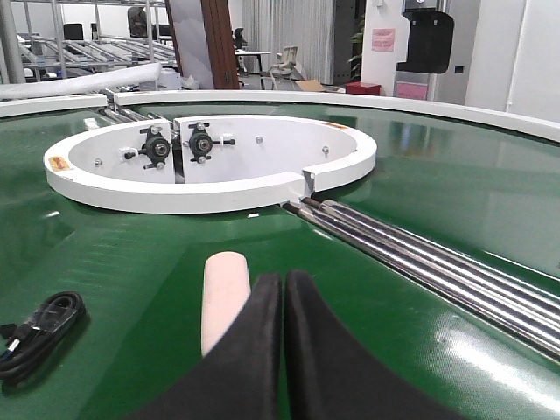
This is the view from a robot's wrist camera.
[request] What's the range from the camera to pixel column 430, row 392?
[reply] 326 mm
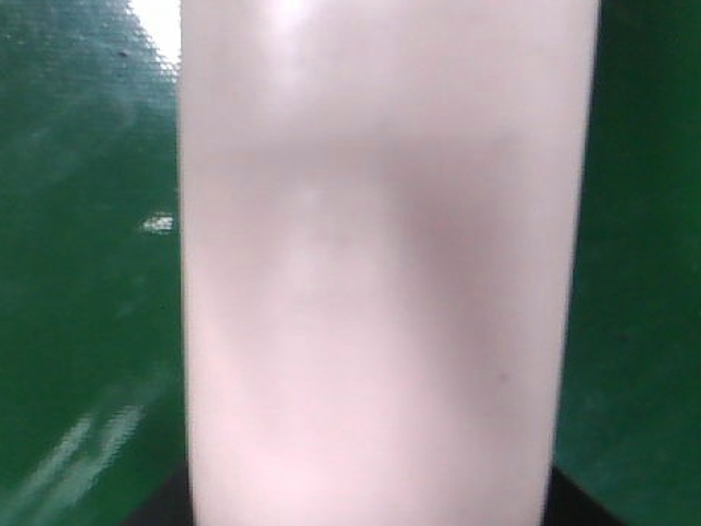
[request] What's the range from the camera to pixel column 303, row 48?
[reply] 77 mm
